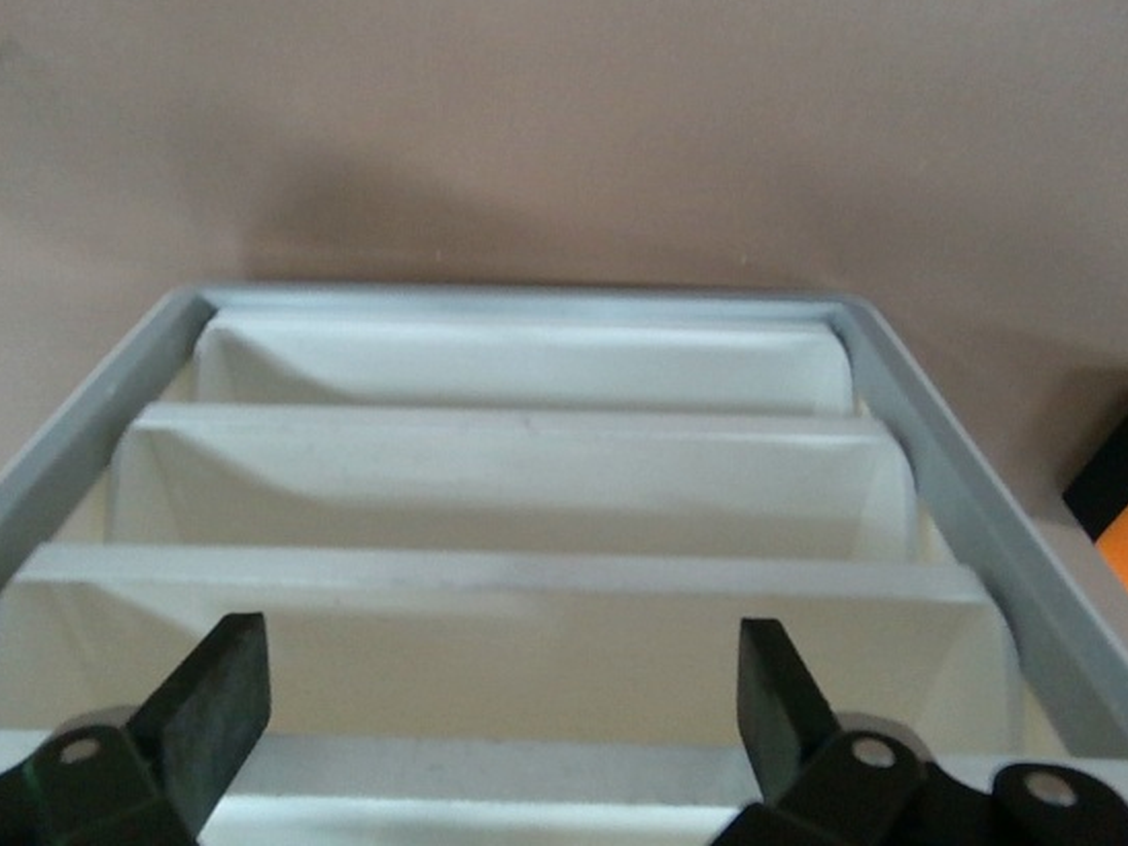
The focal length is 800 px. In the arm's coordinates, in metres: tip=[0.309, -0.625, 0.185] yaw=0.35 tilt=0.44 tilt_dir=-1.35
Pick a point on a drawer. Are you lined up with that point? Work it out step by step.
Drawer: at (509, 774)
Where the gripper would land: (503, 662)
Offset right in the image ≈ 0.004 m
Offset up in the image ≈ -0.001 m
Image right, in the arm's axes = (cos(yaw), sin(yaw)) = (cos(0.35), sin(0.35)) = (0.939, 0.343)
Image up, in the arm's axes = (-sin(yaw), cos(yaw)) = (-0.343, 0.939)
Move = offset right × image right + offset up × image up = 0.004 × (0.939, 0.343) + (-0.001) × (-0.343, 0.939) = (0.004, 0.000) m
Goal = tip + move = (0.309, -0.625) + (0.004, 0.000) = (0.313, -0.625) m
Distance to move = √(0.004² + 0.000²) = 0.004 m
Lined up (within 0.02 m)? 0.004 < 0.02, so yes
